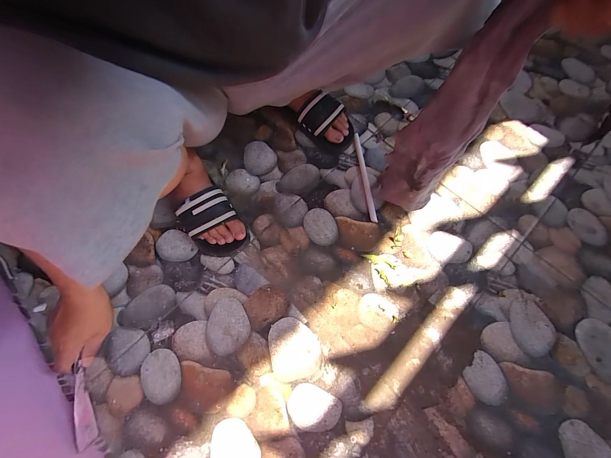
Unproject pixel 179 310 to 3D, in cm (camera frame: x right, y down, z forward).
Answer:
(-23.8, 15.4, 49.4)

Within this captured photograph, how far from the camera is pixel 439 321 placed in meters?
0.490

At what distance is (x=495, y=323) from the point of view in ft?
1.595

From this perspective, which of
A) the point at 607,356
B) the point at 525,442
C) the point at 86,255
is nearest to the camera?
the point at 86,255

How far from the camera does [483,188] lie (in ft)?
2.002

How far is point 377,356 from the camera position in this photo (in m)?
0.469

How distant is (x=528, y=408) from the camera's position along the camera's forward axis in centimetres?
43.9

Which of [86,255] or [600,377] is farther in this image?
[600,377]

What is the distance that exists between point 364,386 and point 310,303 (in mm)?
167

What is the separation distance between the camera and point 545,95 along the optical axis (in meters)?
0.753

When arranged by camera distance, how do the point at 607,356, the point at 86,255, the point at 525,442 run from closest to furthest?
the point at 86,255, the point at 525,442, the point at 607,356

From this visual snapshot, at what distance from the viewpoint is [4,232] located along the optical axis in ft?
0.509

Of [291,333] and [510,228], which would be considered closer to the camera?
[291,333]

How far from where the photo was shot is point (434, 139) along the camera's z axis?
37.7cm

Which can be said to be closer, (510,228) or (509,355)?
(509,355)

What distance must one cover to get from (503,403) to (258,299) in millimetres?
460

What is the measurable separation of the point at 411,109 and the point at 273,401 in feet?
2.404

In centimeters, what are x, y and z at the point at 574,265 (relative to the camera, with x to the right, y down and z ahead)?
(55.6, 7.5, 53.9)

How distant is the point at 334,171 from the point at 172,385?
1.722 feet

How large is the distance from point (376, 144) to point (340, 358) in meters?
0.486

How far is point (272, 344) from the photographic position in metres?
0.475

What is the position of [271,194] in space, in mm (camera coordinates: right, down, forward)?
(-76, -79, 588)

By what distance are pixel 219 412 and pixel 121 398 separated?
0.553 ft
